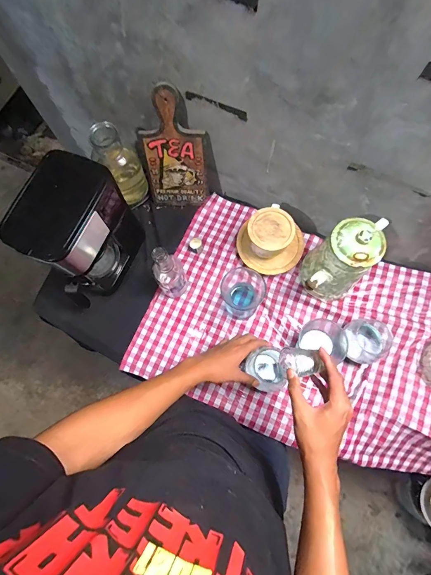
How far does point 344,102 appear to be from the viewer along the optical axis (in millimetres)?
470

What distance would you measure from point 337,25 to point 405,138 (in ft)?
0.649

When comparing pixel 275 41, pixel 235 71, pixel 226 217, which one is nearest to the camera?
pixel 275 41

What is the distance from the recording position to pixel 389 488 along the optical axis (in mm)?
1244

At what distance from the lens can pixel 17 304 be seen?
5.176 ft

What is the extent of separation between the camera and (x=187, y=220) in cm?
82.1

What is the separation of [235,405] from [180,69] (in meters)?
0.659

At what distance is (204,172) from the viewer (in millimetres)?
735

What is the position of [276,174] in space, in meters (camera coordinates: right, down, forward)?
(0.135, -0.249, 0.689)

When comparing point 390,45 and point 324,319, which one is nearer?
point 390,45

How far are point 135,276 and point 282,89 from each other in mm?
501

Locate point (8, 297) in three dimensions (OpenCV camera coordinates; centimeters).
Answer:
(-104.6, 4.9, 158.5)

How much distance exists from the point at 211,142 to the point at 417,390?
0.677 m

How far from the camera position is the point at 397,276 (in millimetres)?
741

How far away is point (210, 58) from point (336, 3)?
209mm

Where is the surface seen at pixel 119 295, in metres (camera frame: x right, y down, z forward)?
(-0.230, 0.020, 0.756)

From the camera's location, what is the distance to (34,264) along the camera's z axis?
5.349ft

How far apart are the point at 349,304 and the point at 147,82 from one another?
2.090 ft

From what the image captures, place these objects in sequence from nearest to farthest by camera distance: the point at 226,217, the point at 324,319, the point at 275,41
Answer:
the point at 275,41 → the point at 324,319 → the point at 226,217

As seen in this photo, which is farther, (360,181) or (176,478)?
(360,181)

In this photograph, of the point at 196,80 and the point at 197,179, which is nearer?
the point at 196,80

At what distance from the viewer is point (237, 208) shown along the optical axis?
0.819 m

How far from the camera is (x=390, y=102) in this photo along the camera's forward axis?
44.3 cm
